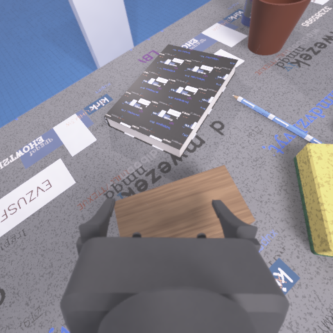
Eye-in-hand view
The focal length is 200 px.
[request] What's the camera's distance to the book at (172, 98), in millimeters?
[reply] 294 millimeters
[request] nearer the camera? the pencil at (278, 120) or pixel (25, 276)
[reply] pixel (25, 276)
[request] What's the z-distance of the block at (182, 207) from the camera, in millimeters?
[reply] 173 millimeters
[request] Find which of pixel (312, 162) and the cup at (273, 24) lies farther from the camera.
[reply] the cup at (273, 24)
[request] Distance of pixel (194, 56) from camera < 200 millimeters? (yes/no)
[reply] no
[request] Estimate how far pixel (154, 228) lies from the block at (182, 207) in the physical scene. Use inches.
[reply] 1.2 inches
